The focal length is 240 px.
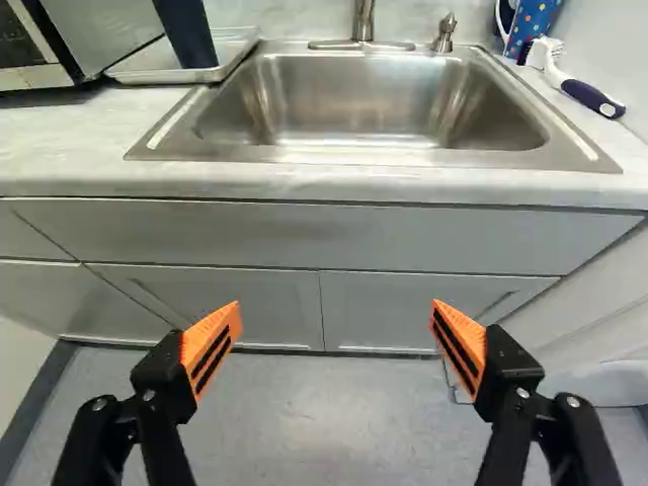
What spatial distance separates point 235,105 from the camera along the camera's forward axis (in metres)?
0.471

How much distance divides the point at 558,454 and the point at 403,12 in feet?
2.798

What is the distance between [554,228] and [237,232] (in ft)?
1.502

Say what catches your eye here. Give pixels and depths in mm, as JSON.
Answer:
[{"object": "brush", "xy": [585, 96], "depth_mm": 401}, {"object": "sink", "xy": [371, 155], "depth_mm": 307}, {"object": "tray", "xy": [152, 77], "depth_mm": 441}]

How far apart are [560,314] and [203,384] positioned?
63.4cm

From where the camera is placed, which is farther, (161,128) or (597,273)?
(597,273)

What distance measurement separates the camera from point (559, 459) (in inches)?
3.66

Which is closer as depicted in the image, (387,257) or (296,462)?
(387,257)

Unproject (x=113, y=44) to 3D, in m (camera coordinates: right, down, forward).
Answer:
(-0.396, -0.375, 0.419)

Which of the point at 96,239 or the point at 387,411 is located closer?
the point at 96,239

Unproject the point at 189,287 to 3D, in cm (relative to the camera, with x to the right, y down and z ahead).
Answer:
(-30.7, 7.6, 51.7)

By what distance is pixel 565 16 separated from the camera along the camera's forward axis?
502 millimetres

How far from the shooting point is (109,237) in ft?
1.257

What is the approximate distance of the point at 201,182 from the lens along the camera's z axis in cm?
29.8

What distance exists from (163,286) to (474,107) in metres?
0.802

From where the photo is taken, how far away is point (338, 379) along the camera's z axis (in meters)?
0.952

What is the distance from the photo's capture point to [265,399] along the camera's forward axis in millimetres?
910

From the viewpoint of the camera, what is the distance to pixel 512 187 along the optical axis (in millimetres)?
288
